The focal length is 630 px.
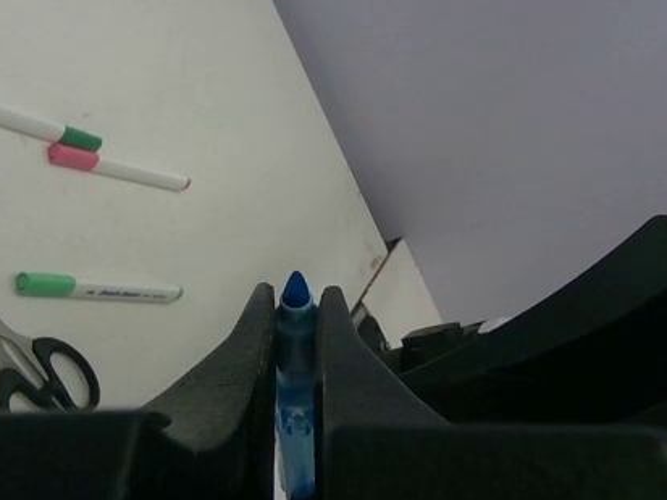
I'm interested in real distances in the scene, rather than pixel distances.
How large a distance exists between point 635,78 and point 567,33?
0.09 meters

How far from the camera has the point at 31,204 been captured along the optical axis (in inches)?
14.28

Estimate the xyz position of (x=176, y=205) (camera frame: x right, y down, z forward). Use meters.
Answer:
(-0.119, -0.034, 0.478)

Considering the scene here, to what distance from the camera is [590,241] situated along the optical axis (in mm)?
786

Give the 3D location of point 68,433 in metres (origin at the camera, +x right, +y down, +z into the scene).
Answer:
(-0.015, 0.010, 0.035)

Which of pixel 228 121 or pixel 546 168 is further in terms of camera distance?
pixel 546 168

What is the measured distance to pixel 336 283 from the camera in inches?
26.50

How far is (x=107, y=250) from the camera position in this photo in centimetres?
40.5

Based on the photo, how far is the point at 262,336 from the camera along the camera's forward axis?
0.363 ft

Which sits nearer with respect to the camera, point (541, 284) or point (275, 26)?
point (275, 26)

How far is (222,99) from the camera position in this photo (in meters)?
0.58

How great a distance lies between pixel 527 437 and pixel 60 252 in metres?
0.38

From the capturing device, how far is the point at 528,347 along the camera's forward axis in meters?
0.17

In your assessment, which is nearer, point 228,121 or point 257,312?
point 257,312

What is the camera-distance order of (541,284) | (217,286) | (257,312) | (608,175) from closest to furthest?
(257,312)
(217,286)
(608,175)
(541,284)

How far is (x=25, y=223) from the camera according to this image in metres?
0.35

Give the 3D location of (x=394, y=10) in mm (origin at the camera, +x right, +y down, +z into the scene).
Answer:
(75, -294, 759)

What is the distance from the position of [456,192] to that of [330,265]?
236 millimetres

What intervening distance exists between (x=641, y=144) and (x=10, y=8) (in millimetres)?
660

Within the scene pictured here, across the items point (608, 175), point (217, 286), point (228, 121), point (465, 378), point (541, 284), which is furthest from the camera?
point (541, 284)

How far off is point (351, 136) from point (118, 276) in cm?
48.6

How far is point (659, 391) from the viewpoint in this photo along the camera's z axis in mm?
160

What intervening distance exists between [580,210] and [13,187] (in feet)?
2.12
